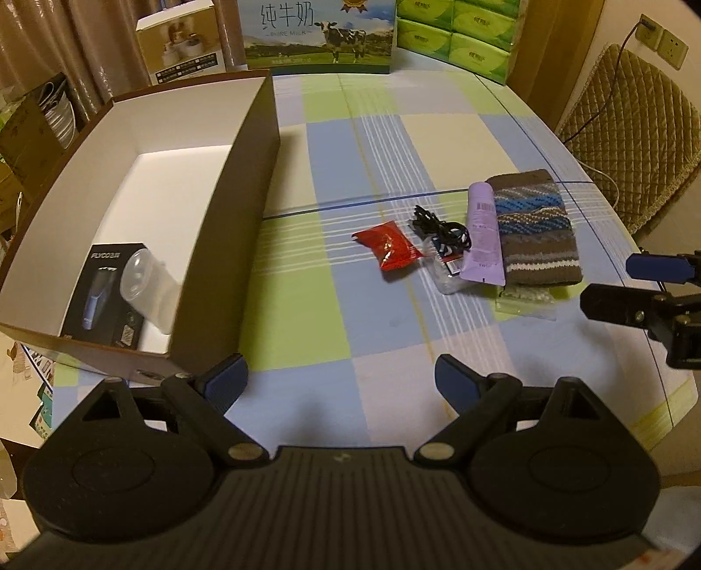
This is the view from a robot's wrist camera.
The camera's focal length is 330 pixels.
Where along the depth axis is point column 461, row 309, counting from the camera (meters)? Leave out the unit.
0.300
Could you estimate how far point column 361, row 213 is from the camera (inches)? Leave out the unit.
14.2
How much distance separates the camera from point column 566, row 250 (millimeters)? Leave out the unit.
276
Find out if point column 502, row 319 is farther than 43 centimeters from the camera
Nope.
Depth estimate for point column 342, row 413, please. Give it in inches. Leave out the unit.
10.0
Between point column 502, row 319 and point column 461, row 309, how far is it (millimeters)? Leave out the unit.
45
